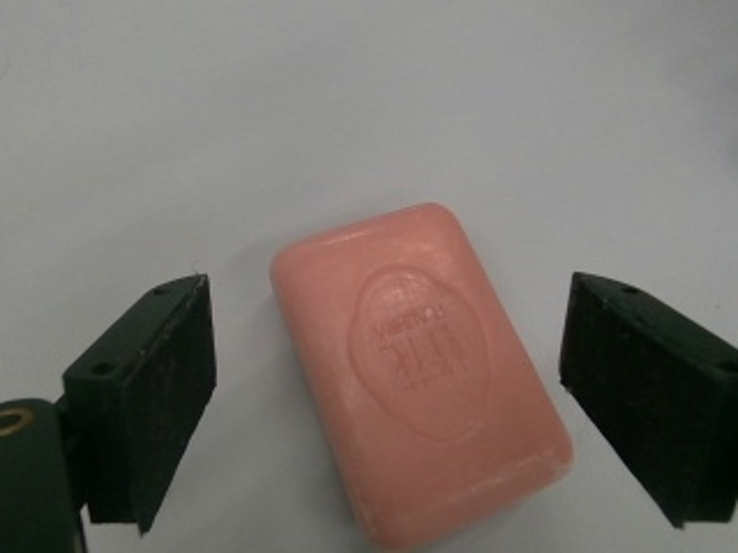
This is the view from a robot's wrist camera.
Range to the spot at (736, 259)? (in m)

Approximately 0.177 m.

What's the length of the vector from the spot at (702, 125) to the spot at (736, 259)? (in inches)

My estimate is 2.2 in.

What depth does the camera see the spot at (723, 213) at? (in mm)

I'd say 184 mm.

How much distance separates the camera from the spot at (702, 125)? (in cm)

It's roughly 19.9 cm from the lens.

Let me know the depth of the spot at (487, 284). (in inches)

Maybe 5.3 in.

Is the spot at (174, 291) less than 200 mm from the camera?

yes

